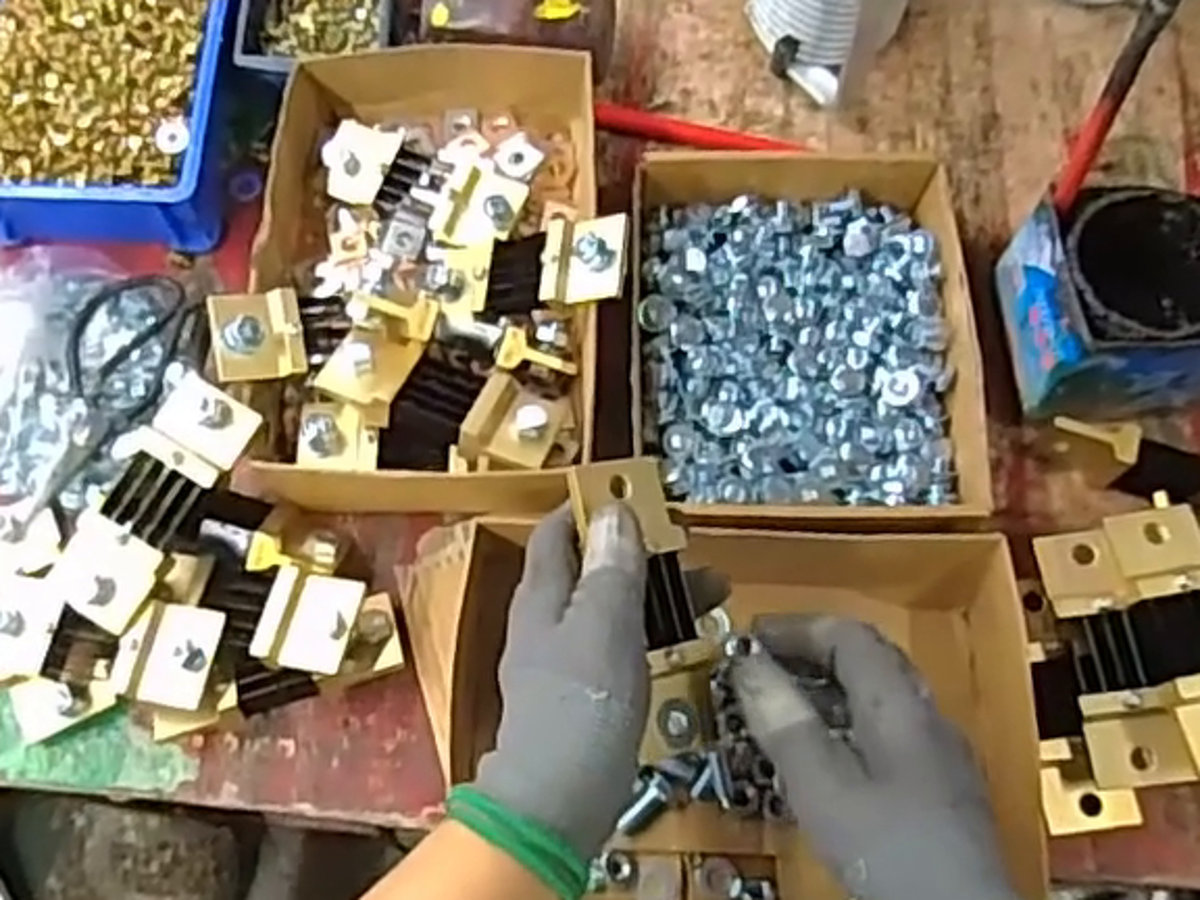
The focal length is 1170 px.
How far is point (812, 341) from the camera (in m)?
0.627
